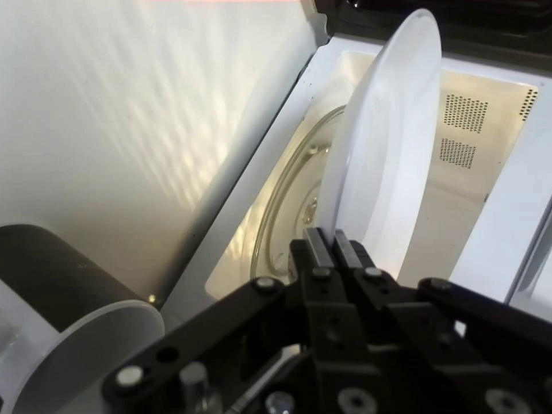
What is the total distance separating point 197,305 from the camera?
0.348 m

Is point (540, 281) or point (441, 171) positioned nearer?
point (540, 281)

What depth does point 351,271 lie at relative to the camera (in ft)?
0.442

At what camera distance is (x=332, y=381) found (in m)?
0.075

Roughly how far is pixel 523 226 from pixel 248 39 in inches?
10.19

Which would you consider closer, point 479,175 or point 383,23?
point 383,23

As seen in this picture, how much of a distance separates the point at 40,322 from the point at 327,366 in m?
0.142

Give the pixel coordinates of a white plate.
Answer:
(399,133)

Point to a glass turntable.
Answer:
(268, 229)

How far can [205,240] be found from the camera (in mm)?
373

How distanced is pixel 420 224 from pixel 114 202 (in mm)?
452

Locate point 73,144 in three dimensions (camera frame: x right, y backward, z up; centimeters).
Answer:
(-12.7, -23.8, 3.9)

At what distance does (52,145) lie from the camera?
0.227 metres

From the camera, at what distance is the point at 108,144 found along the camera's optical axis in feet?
0.853

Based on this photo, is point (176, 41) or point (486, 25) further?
point (486, 25)

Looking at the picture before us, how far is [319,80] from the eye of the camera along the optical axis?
0.403 meters

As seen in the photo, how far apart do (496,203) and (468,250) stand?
0.139ft

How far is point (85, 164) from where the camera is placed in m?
0.251

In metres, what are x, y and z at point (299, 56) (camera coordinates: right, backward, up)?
(0.024, -0.416, 0.158)
